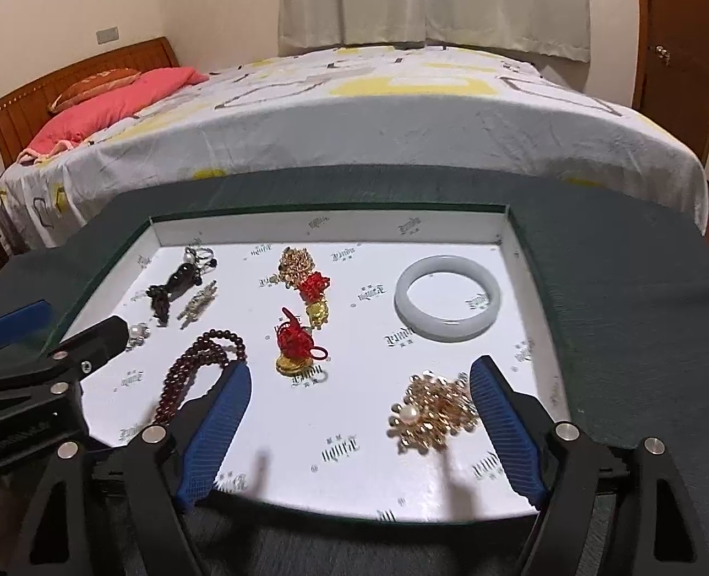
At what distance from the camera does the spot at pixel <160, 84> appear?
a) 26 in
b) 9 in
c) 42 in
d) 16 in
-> c) 42 in
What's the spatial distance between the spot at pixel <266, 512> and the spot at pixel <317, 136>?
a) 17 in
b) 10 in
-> a) 17 in
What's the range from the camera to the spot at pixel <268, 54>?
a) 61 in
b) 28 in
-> a) 61 in
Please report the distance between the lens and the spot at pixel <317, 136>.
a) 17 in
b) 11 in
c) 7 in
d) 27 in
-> a) 17 in
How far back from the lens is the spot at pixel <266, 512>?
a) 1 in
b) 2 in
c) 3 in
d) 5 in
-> d) 5 in
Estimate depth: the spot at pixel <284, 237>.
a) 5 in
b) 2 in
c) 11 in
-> c) 11 in
